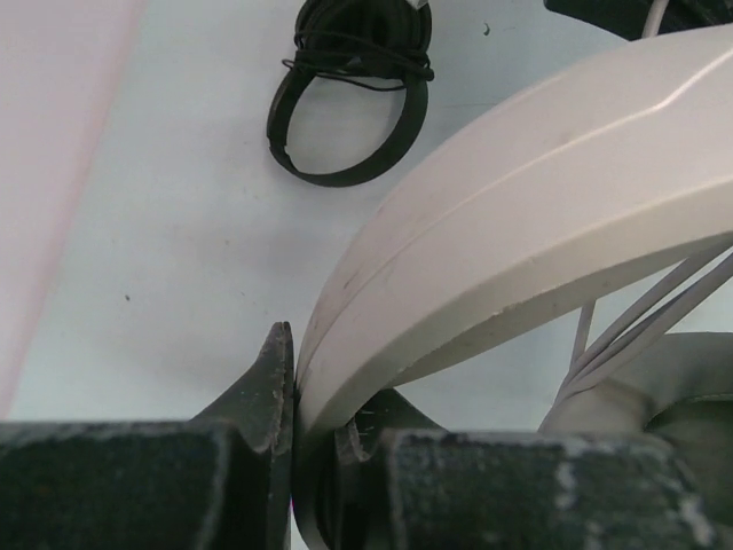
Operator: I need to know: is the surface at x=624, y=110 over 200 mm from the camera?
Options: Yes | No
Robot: No
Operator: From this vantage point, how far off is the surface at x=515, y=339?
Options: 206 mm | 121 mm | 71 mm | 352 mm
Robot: 352 mm
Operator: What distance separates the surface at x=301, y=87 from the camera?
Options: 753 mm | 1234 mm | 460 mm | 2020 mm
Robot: 460 mm
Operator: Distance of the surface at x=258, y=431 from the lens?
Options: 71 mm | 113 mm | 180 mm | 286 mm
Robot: 71 mm
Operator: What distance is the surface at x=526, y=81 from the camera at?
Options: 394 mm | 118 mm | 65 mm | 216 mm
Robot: 394 mm
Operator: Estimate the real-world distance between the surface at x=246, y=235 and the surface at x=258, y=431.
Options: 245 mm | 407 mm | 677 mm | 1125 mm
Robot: 407 mm
